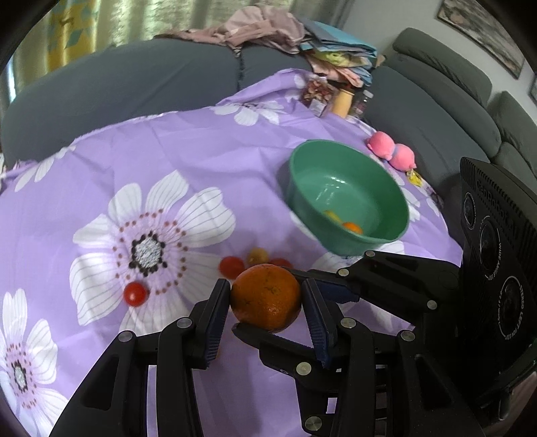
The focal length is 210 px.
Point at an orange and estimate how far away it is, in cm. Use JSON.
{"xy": [265, 293], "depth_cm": 10.3}
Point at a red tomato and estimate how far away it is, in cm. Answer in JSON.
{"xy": [135, 293], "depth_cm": 17.6}
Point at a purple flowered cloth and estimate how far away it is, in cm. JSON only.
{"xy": [150, 201], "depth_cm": 23.7}
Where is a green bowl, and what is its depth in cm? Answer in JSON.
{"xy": [334, 178], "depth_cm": 36.9}
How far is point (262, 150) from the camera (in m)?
0.36
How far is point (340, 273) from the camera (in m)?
0.12
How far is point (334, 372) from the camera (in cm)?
6.9
